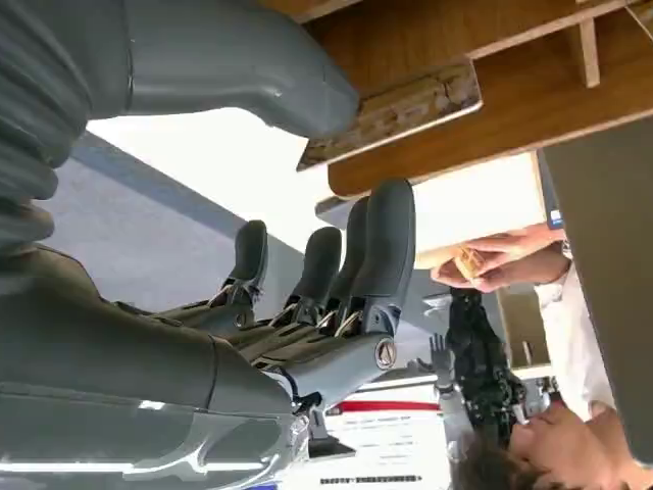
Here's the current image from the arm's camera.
### What's the camera's distance to the surface at (301,232)?
a: 243 mm b: 2341 mm c: 517 mm d: 1100 mm
c

### Do you think the surface at (453,357) or the surface at (491,133) is closer to the camera?
a: the surface at (453,357) b: the surface at (491,133)
b

### From where this photo was taken, how far away is the surface at (493,356)?
a: 248 mm b: 498 mm c: 2006 mm d: 1000 mm
c

### Let me know the depth of the surface at (466,352).
a: 1946 mm b: 1098 mm
a

### What distance is the surface at (633,232) from the camera at?
a: 105 mm b: 227 mm
b

